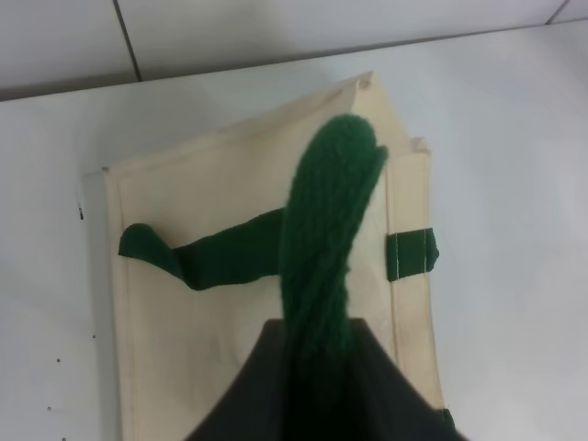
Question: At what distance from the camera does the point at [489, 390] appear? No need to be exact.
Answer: around 49 centimetres

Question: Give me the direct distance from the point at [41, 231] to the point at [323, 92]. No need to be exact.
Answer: around 28 centimetres

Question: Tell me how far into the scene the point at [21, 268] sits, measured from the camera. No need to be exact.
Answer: around 47 centimetres

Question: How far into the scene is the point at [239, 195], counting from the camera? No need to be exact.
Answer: around 49 centimetres

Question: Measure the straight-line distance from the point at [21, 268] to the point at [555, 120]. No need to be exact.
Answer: around 52 centimetres

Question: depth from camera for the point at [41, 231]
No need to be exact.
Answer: around 48 centimetres

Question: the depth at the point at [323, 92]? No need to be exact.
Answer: around 52 centimetres

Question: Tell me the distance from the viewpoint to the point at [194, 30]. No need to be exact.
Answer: around 50 centimetres

